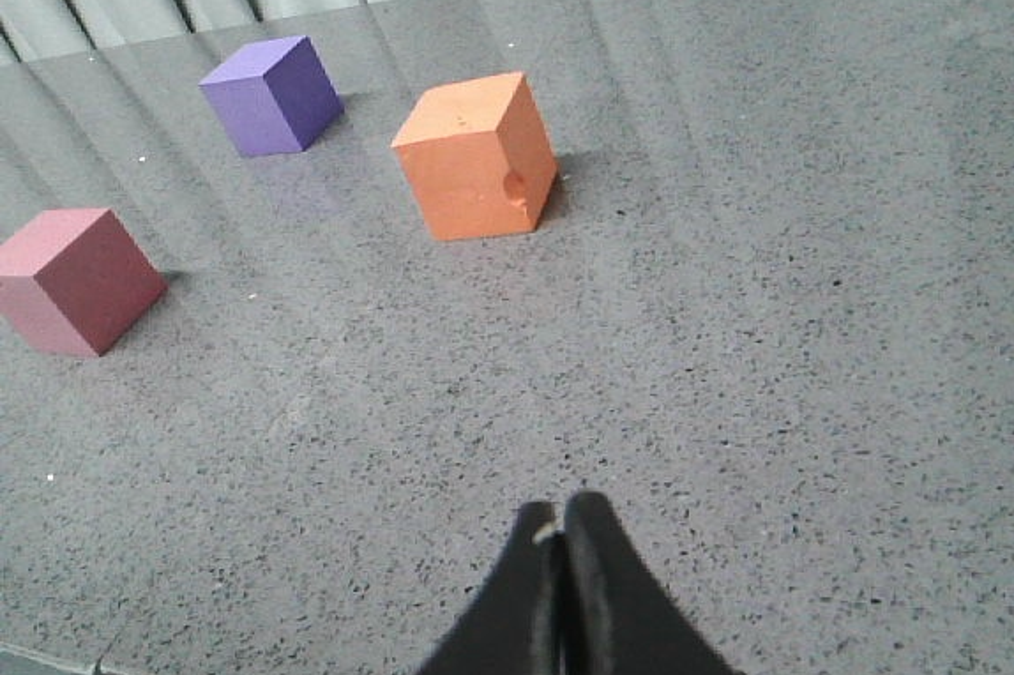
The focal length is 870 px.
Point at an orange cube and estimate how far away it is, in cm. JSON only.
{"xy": [477, 156], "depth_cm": 43.2}
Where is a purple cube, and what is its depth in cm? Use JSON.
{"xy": [274, 94], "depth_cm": 59.5}
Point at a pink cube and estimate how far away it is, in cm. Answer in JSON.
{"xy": [76, 280], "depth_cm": 47.0}
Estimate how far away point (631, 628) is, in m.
0.081
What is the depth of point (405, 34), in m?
0.738
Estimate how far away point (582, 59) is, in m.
0.601
